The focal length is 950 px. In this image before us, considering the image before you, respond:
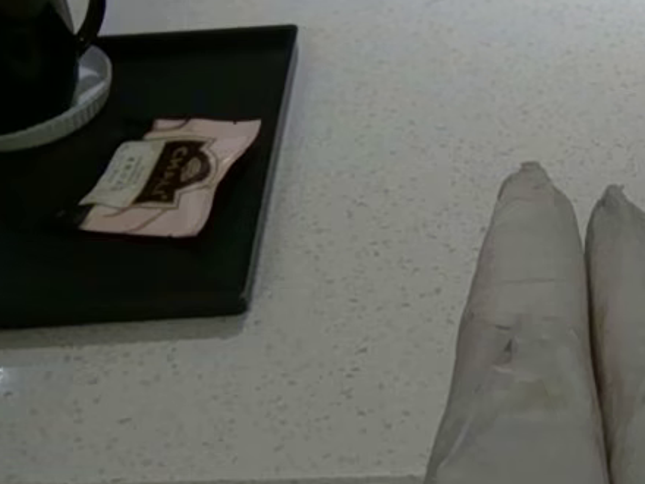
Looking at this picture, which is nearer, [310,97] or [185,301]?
[185,301]

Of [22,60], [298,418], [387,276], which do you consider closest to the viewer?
[298,418]

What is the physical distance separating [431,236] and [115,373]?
0.517 ft

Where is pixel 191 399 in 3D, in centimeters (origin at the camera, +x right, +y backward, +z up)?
(-5.2, -40.9, -6.6)

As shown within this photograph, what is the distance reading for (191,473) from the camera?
38.0 centimetres

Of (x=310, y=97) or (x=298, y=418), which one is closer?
(x=298, y=418)

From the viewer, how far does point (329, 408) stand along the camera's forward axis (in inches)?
15.45

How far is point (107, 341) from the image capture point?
443 mm

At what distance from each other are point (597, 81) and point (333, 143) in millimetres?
157

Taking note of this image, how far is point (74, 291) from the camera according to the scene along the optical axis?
1.529 feet

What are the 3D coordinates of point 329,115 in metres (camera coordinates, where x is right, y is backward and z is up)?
(0.007, -0.553, 0.072)

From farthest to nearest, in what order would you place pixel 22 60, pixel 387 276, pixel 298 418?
1. pixel 22 60
2. pixel 387 276
3. pixel 298 418

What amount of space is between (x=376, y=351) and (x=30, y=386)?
5.80 inches

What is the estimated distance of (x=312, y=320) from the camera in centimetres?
43.2

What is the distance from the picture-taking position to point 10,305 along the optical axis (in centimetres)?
46.2

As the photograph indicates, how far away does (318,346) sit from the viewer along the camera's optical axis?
42.1cm

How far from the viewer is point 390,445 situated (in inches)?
14.71

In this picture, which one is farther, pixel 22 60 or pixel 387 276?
pixel 22 60

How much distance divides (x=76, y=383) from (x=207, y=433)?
0.222ft

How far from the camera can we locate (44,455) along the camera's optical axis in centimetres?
39.8

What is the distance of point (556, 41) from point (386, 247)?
20.3 cm

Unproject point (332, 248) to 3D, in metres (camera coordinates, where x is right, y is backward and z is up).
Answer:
(0.007, -0.467, -0.004)

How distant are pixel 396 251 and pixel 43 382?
0.166m
